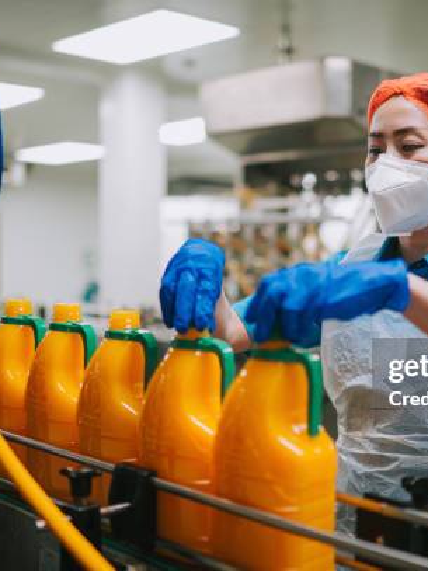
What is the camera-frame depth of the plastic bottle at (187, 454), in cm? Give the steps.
Edge pixels: (196, 330), (166, 539)
Actual size parallel to the image plane ≈ 22.6 cm
Size in the image = √((196 − 166)² + (539 − 330)²) = 211 px
Focal length ≈ 680 px
Depth = focal length × actual size ÷ size in the image = 680 × 22.6 ÷ 211 = 72.8 cm
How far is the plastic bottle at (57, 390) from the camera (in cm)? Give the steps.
Edge pixels: (78, 304), (48, 494)
Actual size parallel to the image plane ≈ 25.7 cm
Size in the image = √((78 − 48)² + (494 − 304)²) = 192 px
Depth = focal length × actual size ÷ size in the image = 680 × 25.7 ÷ 192 = 91.0 cm
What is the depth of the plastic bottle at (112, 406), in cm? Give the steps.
Edge pixels: (133, 309), (92, 499)
Actual size parallel to the image plane ≈ 23.9 cm
Size in the image = √((133 − 92)² + (499 − 309)²) = 194 px
Depth = focal length × actual size ÷ size in the image = 680 × 23.9 ÷ 194 = 83.8 cm
